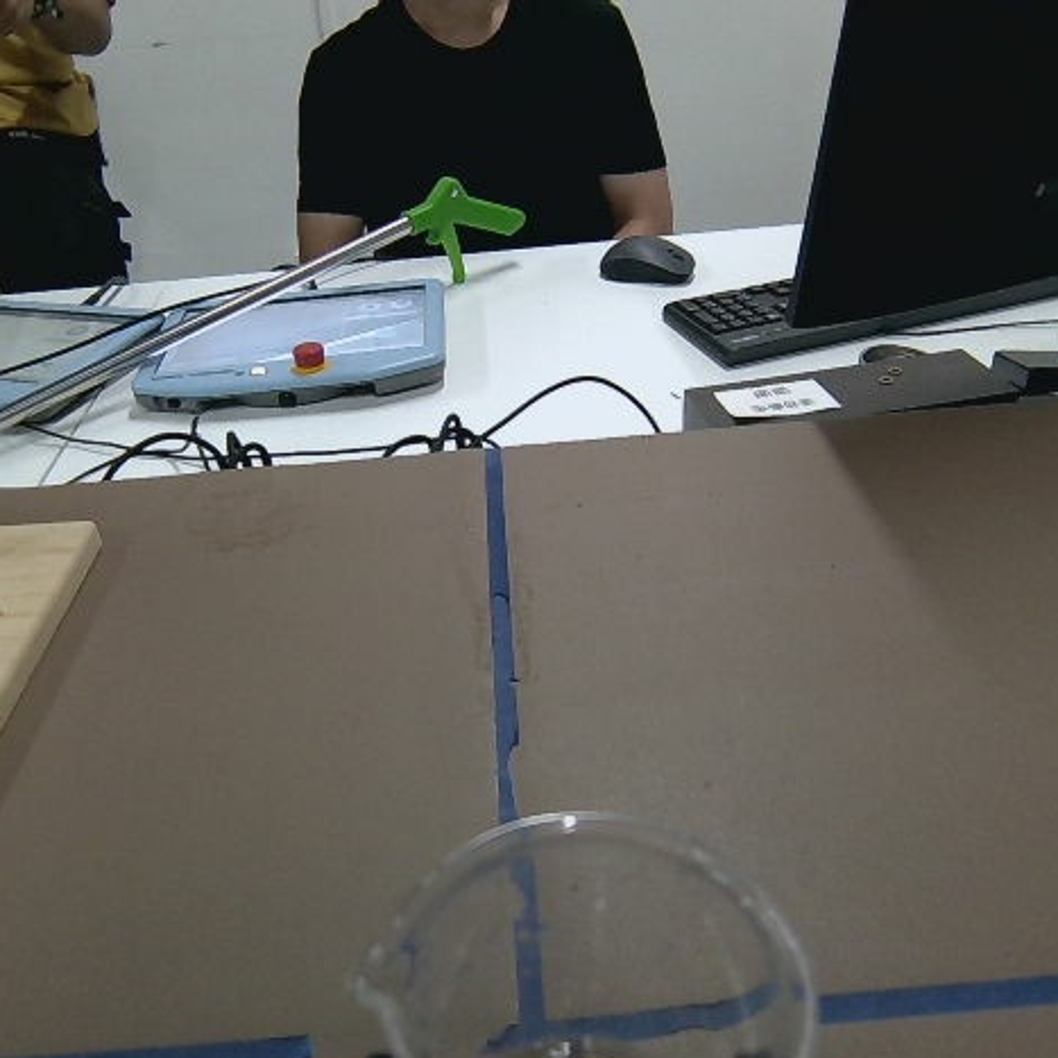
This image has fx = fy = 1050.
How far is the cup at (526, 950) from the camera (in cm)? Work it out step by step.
True span ≈ 14.6 cm
Edge pixels: (370, 950), (800, 950)
Apparent span = 800 − 370 = 430 px
Distance from the camera = focal length × true span / apparent span = 1050 × 14.6 / 430 = 35.7 cm
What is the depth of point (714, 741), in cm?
44.8
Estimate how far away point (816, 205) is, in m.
0.654
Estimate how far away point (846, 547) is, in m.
0.558
